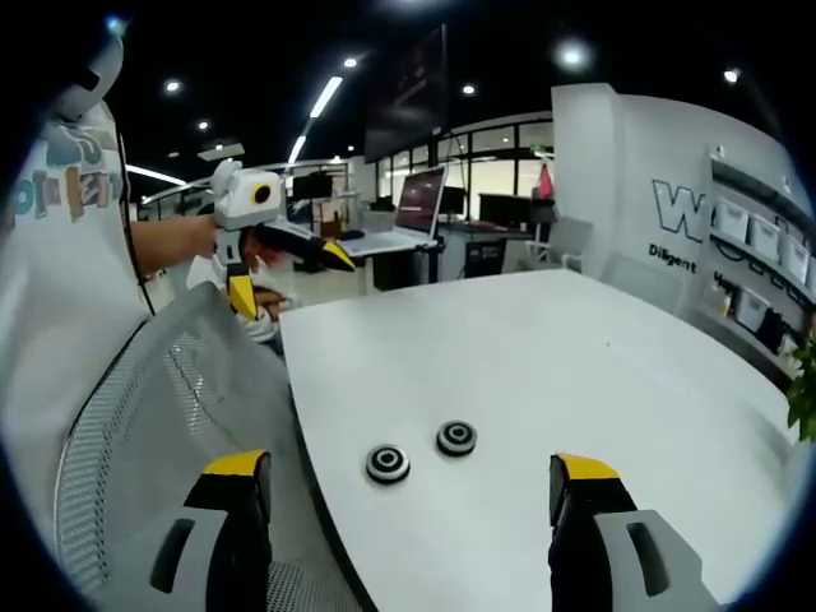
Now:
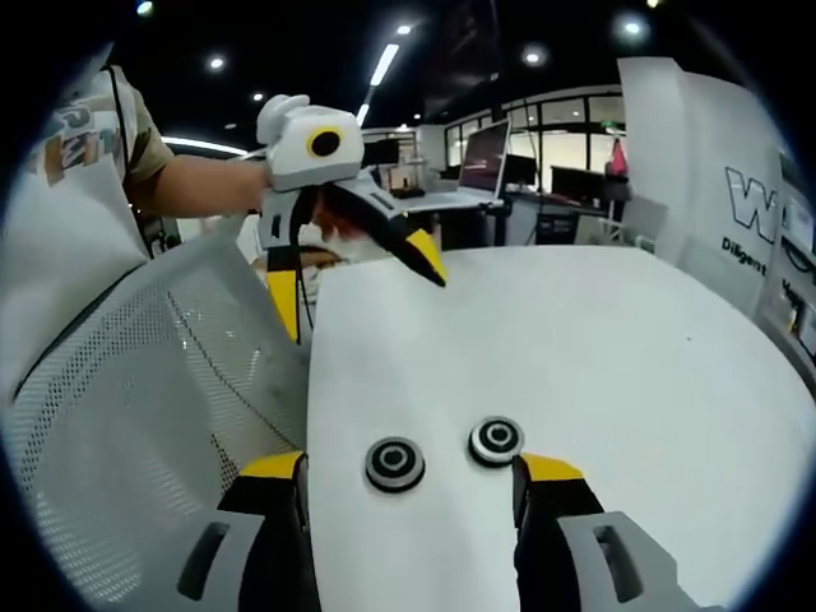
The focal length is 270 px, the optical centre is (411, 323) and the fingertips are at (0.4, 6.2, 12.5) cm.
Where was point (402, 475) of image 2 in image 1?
[395, 470]
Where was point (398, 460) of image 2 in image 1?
[391, 460]
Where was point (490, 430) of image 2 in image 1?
[451, 430]
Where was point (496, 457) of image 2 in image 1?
[459, 447]
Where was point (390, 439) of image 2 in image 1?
[382, 445]
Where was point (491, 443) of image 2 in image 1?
[453, 438]
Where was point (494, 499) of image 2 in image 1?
[463, 481]
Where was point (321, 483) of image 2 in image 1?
[332, 486]
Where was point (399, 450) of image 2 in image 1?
[391, 453]
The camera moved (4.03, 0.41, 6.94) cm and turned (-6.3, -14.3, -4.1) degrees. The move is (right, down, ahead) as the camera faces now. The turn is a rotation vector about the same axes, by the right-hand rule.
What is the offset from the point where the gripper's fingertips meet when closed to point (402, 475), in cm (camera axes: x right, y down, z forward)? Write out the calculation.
Match in image 1: (395, 470)
Lens distortion: large, but it mostly cancels out here
Without the rotation = (395, 470) rotated by (6.3, 14.3, 4.1) degrees = (453, 436)
Shift in x = 453 - 402 = 51 px
Pixels from centre = 453 - 411 = 42 px
Depth = (focal length * move right - pixels from centre * move ahead) / shift = (270 * 4.03 - 42 * 6.94) / 51 = (1088.1 - 291.48) / 51 = 796.62 / 51 = 15.6 cm
Right of the camera ≈ -0.6 cm
Down from the camera ≈ 9.9 cm
From the fingertips = (right, down, depth) - fingertips = (-0.6, 9.9, 15.6) - (0.4, 6.2, 12.5) = (-1.0, 3.7, 3.1) cm
Is that point where the fingertips would close? no
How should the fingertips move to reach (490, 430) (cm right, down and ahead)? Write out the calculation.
Match in image 1: (451, 430)
Lens distortion: too large to triangulate
Estimated depth ≈ 19.0 cm
Right of the camera ≈ 6.1 cm
Down from the camera ≈ 8.2 cm
From the fingertips = (right, down, depth) - fingertips = (6.1, 8.2, 19.0) - (0.4, 6.2, 12.5) = (5.7, 2.0, 6.5) cm
Is that point where the fingertips would close? no
